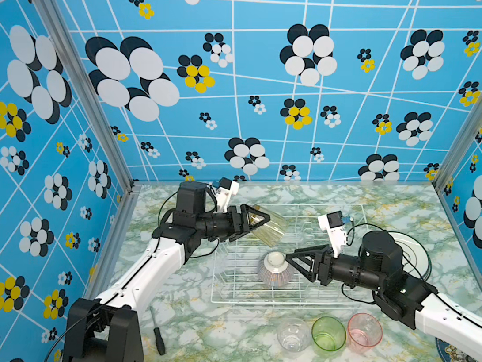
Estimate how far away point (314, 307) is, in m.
0.92
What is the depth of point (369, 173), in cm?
123.2
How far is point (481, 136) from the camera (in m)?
1.03
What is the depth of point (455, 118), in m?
1.05
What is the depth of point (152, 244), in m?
0.59
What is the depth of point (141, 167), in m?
1.21
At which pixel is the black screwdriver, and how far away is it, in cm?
(158, 338), 85.6 cm
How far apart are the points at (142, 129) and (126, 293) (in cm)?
75.3
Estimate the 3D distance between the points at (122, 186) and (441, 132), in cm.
115.7
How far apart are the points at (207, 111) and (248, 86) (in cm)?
15.9
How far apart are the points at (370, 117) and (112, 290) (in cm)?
91.5
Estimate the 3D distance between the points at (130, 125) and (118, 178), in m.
0.23
